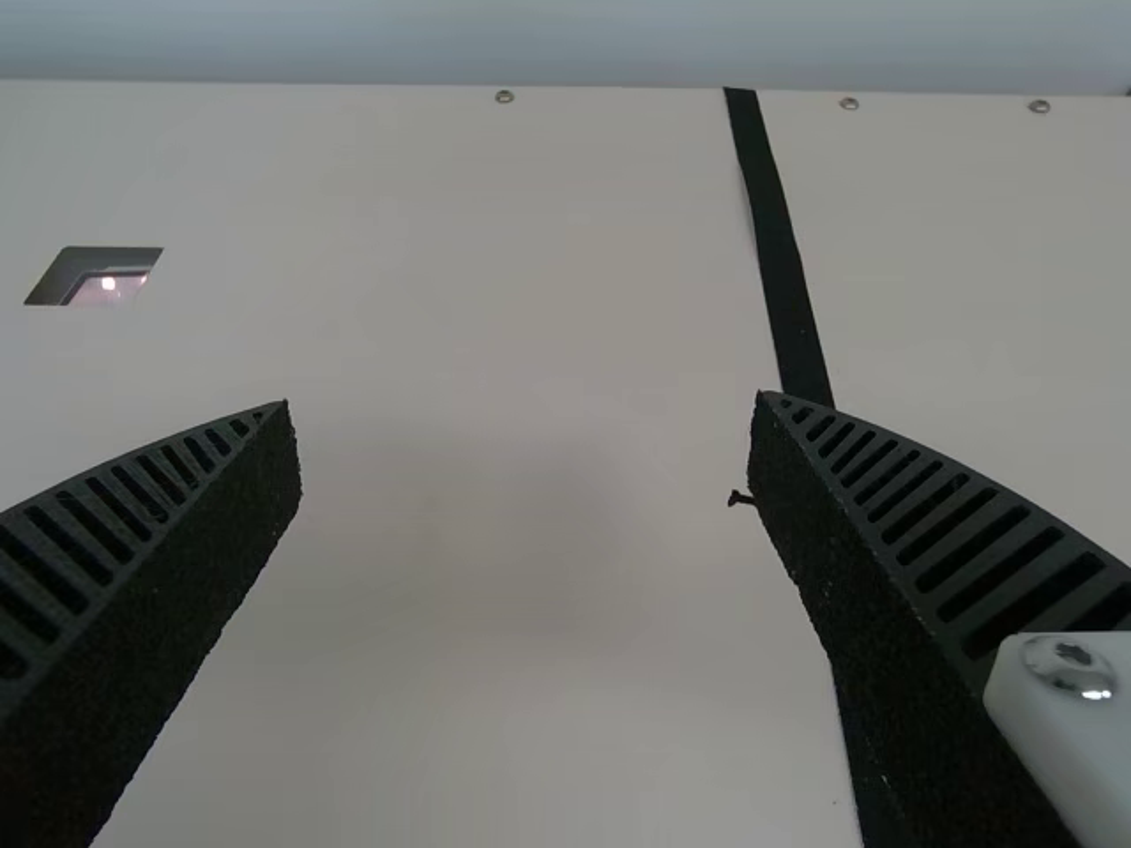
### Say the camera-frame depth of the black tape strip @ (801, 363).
0.359 m

